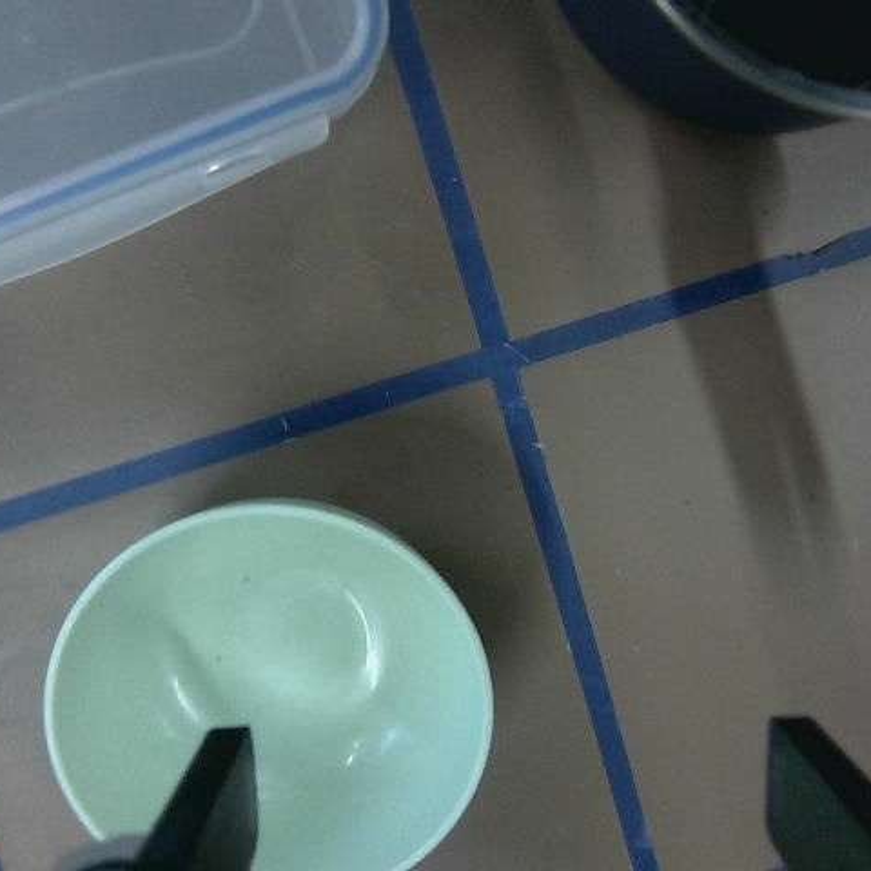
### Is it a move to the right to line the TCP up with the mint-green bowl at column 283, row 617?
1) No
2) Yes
1

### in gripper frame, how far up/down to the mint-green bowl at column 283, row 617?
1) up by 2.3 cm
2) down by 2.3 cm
2

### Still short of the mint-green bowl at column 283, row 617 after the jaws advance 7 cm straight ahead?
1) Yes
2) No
1

